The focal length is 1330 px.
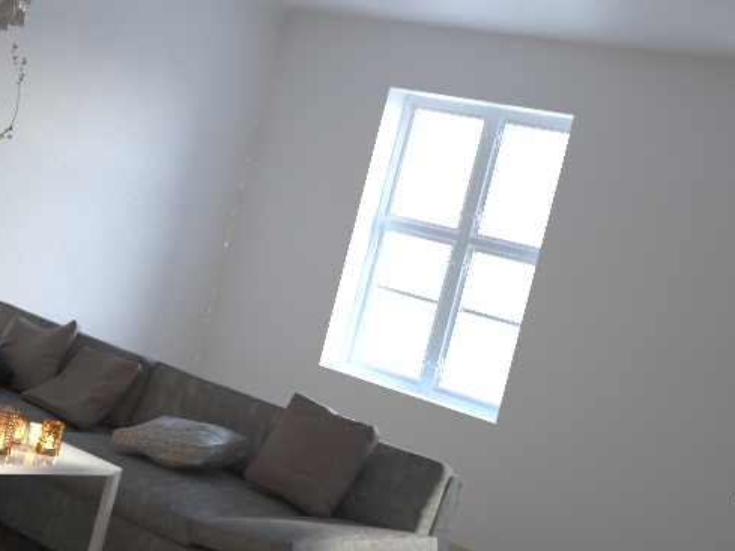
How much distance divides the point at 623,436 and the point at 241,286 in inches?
103

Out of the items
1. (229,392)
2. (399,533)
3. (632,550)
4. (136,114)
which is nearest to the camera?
(399,533)

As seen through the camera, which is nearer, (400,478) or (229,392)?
(400,478)

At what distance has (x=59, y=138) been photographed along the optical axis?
7153 millimetres

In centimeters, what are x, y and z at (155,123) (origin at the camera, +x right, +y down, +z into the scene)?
(-124, -89, 774)

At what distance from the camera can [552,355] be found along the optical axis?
7209mm

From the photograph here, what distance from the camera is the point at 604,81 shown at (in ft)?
23.7

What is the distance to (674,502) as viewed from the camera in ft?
22.2

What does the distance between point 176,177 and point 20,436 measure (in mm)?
3768

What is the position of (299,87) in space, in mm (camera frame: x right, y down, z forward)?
(-424, -1180, 8336)

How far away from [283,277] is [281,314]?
0.23 m

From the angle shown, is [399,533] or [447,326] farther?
[447,326]

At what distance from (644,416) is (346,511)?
2.40 m

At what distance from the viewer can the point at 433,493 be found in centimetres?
493

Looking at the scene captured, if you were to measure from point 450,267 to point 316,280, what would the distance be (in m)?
0.83

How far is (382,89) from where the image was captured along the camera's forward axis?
26.2ft

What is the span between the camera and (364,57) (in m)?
8.10

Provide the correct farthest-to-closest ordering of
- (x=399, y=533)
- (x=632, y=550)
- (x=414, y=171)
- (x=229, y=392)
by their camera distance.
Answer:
(x=414, y=171) > (x=632, y=550) > (x=229, y=392) > (x=399, y=533)

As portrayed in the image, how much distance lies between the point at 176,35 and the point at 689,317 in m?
3.26

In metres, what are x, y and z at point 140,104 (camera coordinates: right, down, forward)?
(-1.31, -0.99, 7.60)

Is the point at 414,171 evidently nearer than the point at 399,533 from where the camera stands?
No

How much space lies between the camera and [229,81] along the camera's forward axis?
8.19m

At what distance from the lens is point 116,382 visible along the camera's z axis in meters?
5.61
